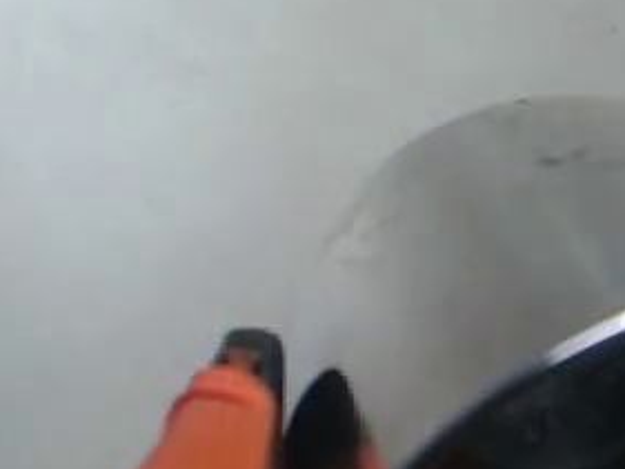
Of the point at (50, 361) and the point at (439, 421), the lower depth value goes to the point at (439, 421).
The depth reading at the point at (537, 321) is eight centimetres.
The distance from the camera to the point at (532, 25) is thirty-four centimetres.
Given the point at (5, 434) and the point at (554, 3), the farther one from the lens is the point at (554, 3).
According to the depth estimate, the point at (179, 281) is thirty centimetres from the camera.
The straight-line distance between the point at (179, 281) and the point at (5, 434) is six centimetres.
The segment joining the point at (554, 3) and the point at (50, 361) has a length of nineteen centimetres.
